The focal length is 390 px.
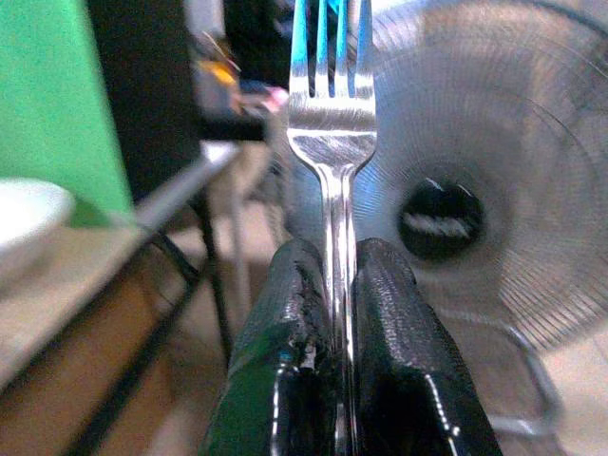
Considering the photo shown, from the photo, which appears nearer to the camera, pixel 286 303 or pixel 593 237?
pixel 286 303

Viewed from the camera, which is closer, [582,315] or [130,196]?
[582,315]

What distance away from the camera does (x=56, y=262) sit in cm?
37.0

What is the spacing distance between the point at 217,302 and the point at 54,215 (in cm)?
52.7

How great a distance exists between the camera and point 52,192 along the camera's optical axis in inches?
14.88

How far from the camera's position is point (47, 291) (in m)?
0.341

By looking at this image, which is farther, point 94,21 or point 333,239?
point 94,21

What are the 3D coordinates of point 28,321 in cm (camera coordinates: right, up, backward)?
(-22.5, -8.0, -31.2)

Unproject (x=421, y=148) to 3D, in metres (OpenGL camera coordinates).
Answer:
(0.090, 0.058, -0.295)

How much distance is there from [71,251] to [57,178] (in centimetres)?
7.5

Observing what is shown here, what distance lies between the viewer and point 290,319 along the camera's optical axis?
0.199ft

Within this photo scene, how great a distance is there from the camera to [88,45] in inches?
12.54

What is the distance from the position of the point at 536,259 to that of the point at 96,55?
41.2 centimetres

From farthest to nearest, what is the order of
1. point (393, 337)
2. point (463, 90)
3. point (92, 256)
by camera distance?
point (92, 256) → point (463, 90) → point (393, 337)

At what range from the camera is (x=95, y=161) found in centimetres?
36.9

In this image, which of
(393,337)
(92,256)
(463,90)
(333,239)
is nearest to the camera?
(393,337)

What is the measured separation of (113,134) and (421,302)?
1.197ft

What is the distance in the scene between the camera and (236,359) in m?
0.060

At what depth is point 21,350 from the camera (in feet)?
0.947

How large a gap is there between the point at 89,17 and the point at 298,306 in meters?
0.359

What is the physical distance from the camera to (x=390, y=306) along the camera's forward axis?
2.63 inches

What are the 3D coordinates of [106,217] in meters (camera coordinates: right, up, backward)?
(-0.207, 0.007, -0.403)

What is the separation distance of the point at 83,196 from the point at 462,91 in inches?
14.41
